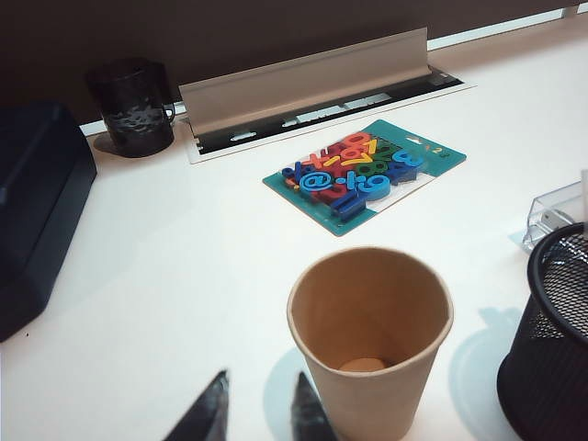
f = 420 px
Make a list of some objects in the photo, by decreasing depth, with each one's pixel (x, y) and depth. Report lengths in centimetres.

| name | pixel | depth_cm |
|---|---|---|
| black mug | [134, 100] | 48.8 |
| colorful magnetic number pack | [357, 169] | 42.4 |
| black case | [48, 172] | 38.5 |
| brown paper cup | [368, 324] | 24.9 |
| black mesh pen holder | [542, 382] | 20.1 |

